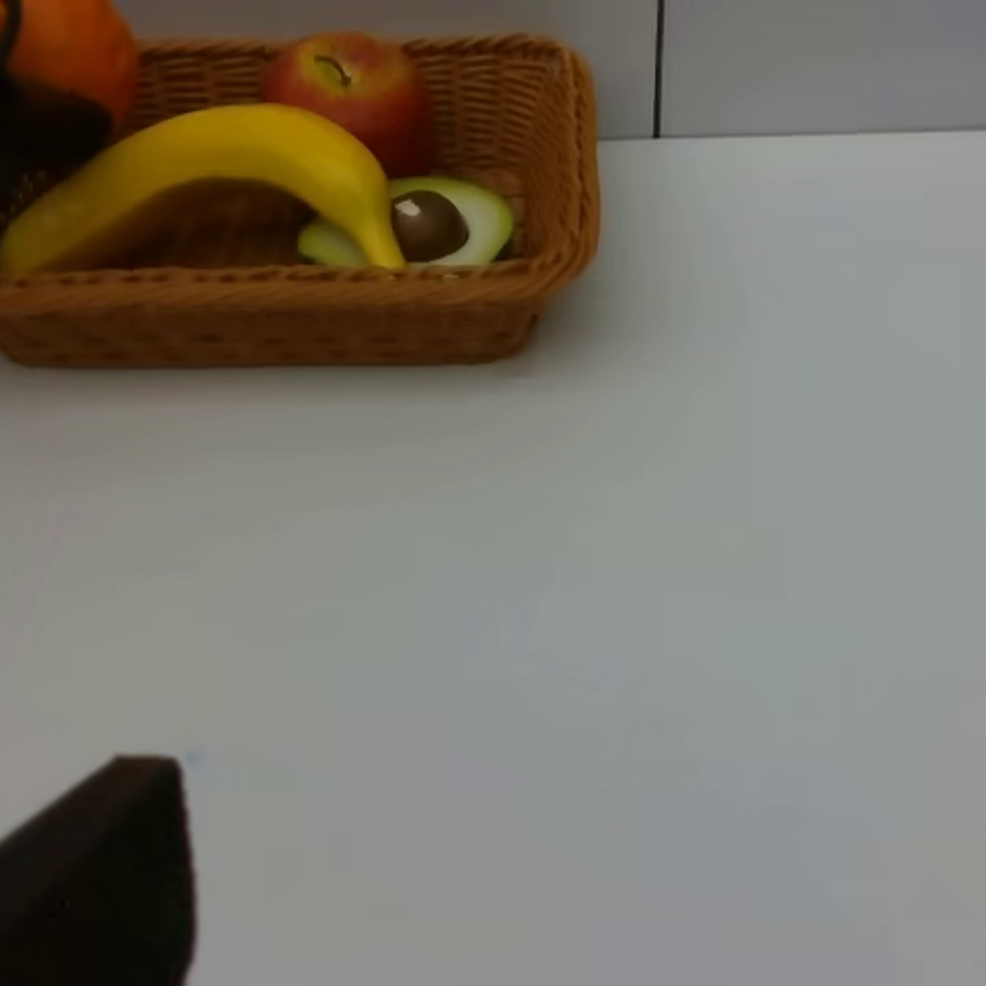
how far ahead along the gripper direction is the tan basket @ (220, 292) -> 13.5 in.
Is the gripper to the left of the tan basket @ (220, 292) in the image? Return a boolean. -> false
